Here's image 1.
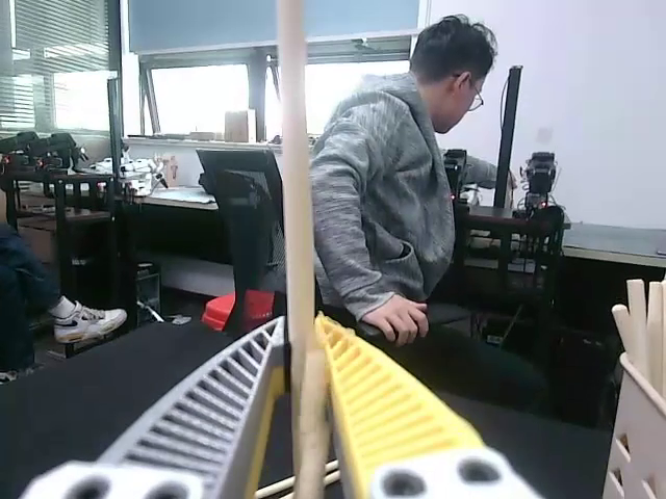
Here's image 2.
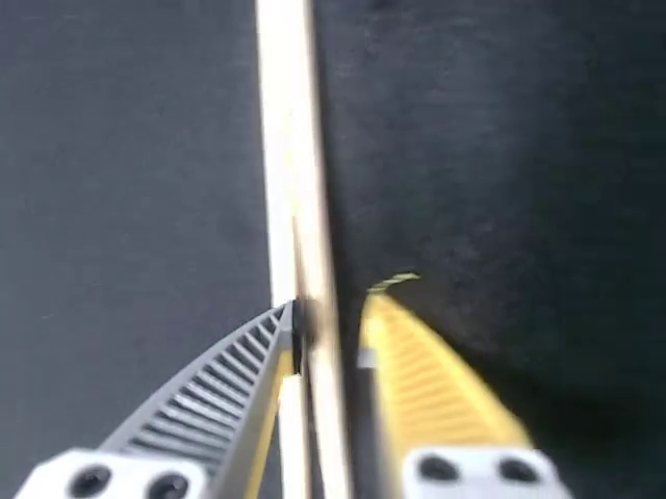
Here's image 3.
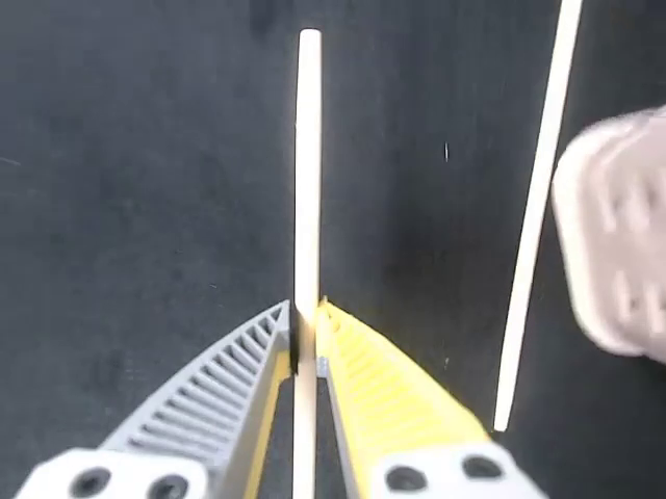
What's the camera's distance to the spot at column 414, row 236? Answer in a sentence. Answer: Measured from the camera, the spot at column 414, row 236 is 0.5 feet away.
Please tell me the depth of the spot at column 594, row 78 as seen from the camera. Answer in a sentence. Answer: The camera is separated from the spot at column 594, row 78 by 0.5 feet.
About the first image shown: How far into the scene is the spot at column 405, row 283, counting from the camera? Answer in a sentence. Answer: The depth at the spot at column 405, row 283 is 3.3 feet.
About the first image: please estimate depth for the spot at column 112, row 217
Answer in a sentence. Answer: The estimated depth of the spot at column 112, row 217 from the camera is 6.0 feet.
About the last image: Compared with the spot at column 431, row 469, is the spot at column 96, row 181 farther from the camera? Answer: yes
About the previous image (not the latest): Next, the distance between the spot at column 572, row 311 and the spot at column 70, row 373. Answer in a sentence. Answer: The distance from the spot at column 572, row 311 to the spot at column 70, row 373 is 0.6 feet.
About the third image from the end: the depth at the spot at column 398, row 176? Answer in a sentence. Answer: The estimated depth of the spot at column 398, row 176 from the camera is 3.3 feet.
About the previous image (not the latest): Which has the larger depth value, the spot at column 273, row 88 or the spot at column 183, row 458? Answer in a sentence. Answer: From the camera's viewpoint, the farther of the spot at column 273, row 88 and the spot at column 183, row 458 is the spot at column 273, row 88.
